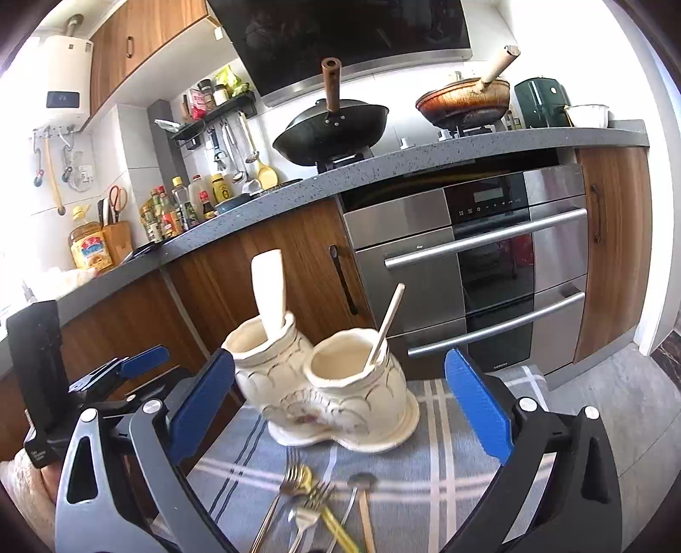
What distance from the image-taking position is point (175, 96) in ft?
2.858

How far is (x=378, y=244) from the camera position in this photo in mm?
501

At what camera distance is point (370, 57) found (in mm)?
728

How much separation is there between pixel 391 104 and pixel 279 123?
0.464m

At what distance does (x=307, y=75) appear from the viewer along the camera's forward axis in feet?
2.548

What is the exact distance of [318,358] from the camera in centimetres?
25.2

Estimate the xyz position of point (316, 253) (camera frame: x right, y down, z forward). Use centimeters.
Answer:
(-4.3, -5.0, 51.9)

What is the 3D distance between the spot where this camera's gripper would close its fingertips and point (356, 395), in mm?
97

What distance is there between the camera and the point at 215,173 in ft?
3.242

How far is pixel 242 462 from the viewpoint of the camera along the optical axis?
10.24 inches

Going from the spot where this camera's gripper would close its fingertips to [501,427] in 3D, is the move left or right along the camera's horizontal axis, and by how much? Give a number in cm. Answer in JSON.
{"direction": "right", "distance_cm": 4.9}

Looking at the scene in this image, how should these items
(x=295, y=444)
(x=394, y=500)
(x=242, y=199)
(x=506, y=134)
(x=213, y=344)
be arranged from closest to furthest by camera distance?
1. (x=394, y=500)
2. (x=295, y=444)
3. (x=506, y=134)
4. (x=213, y=344)
5. (x=242, y=199)

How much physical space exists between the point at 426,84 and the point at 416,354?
3.323 ft

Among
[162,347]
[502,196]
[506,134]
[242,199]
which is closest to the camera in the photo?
[162,347]

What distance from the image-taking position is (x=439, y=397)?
0.902ft

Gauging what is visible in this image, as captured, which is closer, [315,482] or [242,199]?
[315,482]

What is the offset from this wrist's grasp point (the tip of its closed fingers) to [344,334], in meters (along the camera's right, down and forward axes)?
(0.007, 0.021, 0.138)

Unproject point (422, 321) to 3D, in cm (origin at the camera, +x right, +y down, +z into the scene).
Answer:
(18.6, 9.3, 55.0)

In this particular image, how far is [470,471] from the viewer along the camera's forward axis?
0.564 feet

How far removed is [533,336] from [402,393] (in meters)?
0.550

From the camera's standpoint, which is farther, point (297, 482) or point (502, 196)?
point (502, 196)

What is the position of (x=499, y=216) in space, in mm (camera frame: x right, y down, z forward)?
(330, -127, 448)

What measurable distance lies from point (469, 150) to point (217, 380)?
492 millimetres

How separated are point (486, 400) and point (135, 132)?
1.383 m

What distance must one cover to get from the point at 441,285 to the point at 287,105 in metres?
0.925

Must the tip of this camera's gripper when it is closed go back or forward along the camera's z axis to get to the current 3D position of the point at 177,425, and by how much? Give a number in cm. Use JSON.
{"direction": "back", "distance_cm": 6.9}

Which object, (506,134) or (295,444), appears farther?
(506,134)
